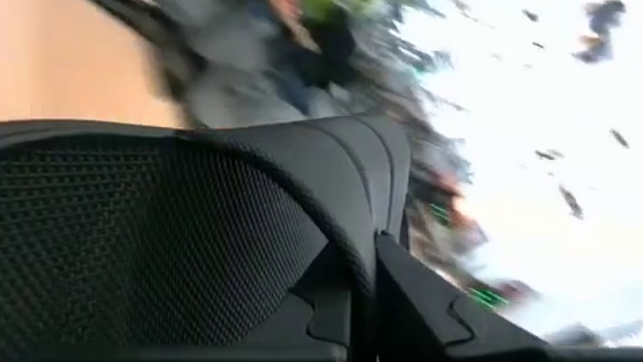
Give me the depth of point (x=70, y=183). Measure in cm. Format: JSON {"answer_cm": 9.0}
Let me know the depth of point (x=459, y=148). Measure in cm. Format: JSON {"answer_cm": 309.0}
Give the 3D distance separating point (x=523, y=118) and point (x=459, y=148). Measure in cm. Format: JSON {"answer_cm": 47.0}
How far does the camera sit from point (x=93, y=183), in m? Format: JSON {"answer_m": 0.093}
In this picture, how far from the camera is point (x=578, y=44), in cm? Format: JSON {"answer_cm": 290.0}
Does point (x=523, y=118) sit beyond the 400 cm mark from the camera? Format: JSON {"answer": false}
